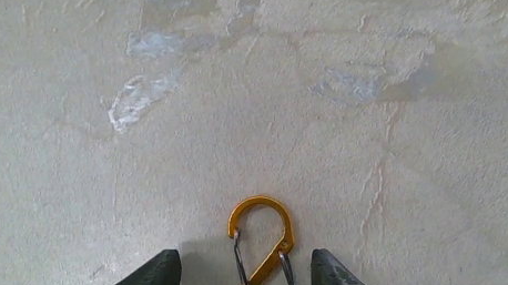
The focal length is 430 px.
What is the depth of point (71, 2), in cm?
16.1
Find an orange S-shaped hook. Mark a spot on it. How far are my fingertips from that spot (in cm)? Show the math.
Where the fingertips would meet: at (244, 259), depth ≈ 14.8 cm
Orange S-shaped hook: at (276, 260), depth ≈ 15.4 cm
Forward = object depth − fingertip depth = 15.4 − 14.8 = 0.6 cm
Right of the fingertips ≈ 1.1 cm
Down from the fingertips ≈ 0.1 cm
Total distance = √(forward² + right² + down²) = √(0.6² + 1.1² + 0.1²) = 1.3 cm
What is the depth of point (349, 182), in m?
0.154
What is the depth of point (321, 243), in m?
0.154
